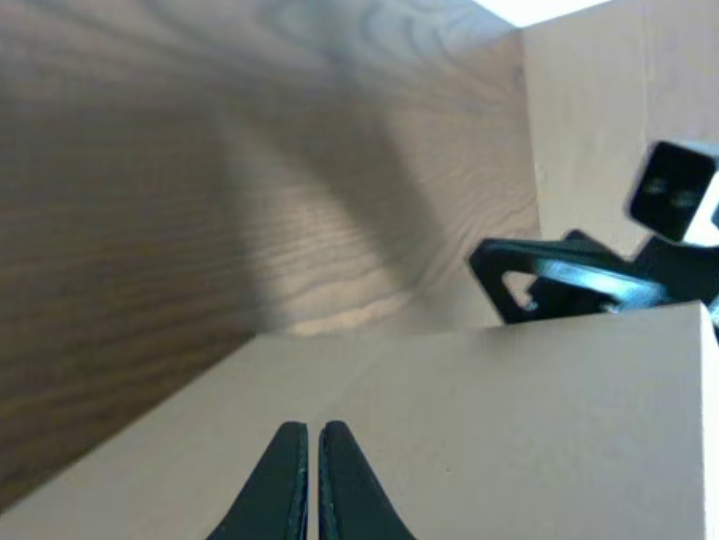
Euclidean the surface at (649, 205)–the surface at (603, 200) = 66.9 centimeters
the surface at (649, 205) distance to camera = 25.9 centimeters
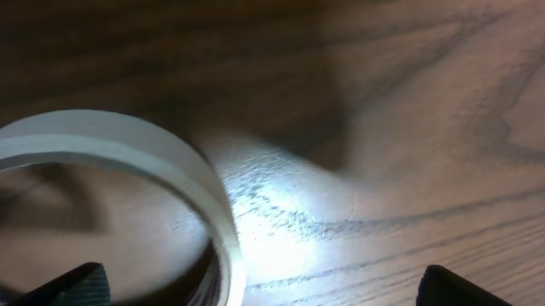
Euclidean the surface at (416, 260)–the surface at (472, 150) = 5.2 centimeters
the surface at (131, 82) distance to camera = 9.3 centimeters
